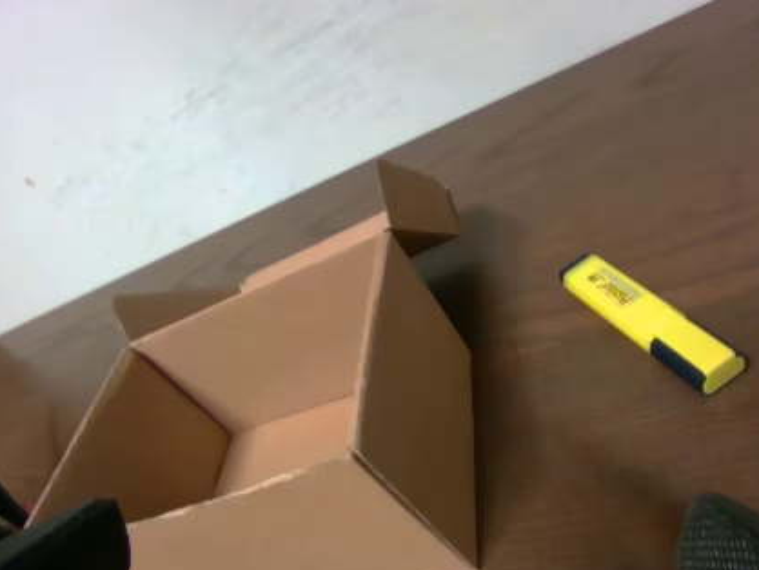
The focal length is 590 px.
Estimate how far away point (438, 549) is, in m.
0.241
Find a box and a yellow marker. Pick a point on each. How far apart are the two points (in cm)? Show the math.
Box: at (275, 442), depth ≈ 39.2 cm
Yellow marker: at (685, 347), depth ≈ 25.8 cm
Offset across the image ≈ 21.8 cm
Depth offset = 39.2 - 25.8 = 13.4 cm
Straight-line distance = √(offset across the image² + depth offset²) = √(21.8² + 13.4²) = 25.6 cm
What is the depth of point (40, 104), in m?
0.652
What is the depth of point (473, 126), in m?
0.568
